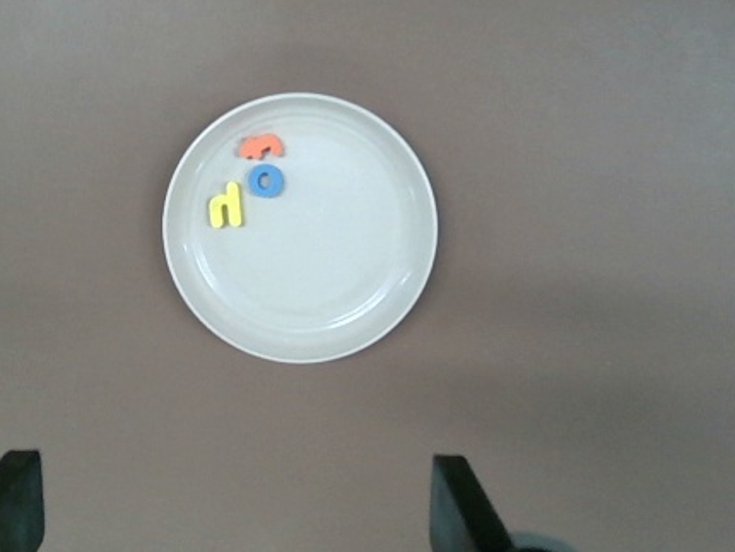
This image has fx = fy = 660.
Question: pointing at the plate located at 299,229: required horizontal and vertical move
Answer: right: 2.4 cm; up: 1.9 cm

Question: What's the depth of the plate located at 299,229 in this frame?
Answer: 49.9 cm

